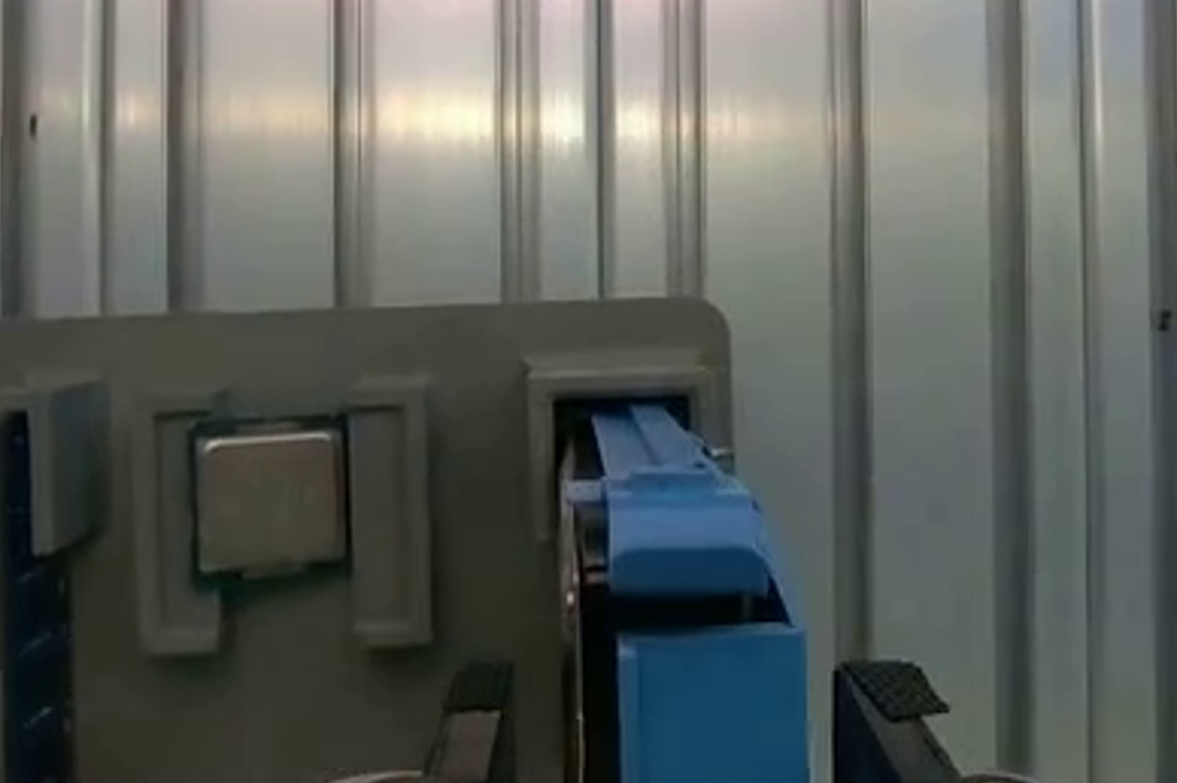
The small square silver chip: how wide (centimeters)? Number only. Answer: 3.2
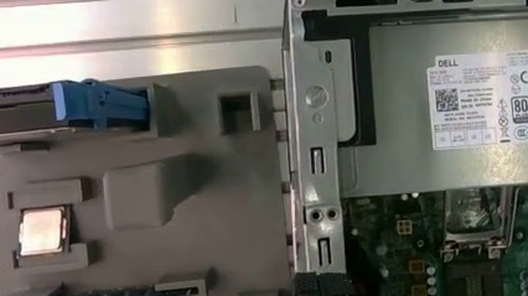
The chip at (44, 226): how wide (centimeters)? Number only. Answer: 3.3
